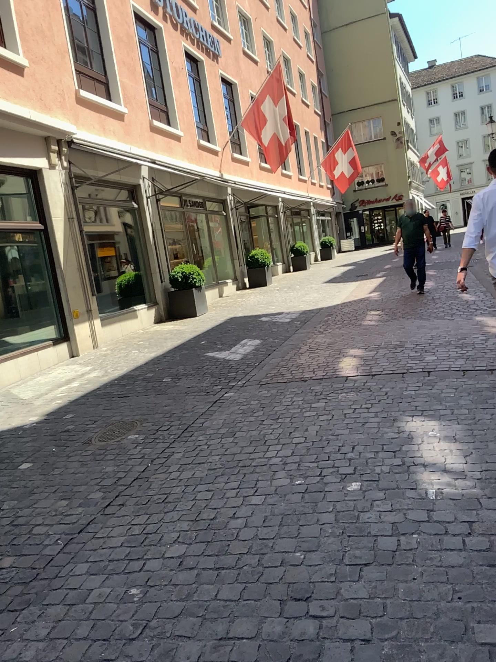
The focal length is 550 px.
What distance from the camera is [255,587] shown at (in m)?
2.12

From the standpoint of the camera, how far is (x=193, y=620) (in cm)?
199

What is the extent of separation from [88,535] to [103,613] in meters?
0.71

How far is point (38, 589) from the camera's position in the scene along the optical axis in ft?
7.87

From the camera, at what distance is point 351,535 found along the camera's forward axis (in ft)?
7.77

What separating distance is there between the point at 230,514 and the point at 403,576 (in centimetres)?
96

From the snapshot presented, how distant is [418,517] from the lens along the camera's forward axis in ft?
8.00

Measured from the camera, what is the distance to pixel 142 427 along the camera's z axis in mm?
4465

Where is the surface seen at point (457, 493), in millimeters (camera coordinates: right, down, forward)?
(984, 778, 2611)

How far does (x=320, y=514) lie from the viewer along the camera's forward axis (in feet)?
8.50

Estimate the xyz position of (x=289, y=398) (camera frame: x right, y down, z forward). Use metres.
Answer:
(0.34, 0.58, 4.63)

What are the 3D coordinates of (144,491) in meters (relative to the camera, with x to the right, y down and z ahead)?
(-0.61, 0.94, 3.22)

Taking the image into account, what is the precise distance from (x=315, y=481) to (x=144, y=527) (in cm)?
91

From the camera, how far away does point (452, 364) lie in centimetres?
491

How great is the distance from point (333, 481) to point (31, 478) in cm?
207

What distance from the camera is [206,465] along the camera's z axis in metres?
3.45
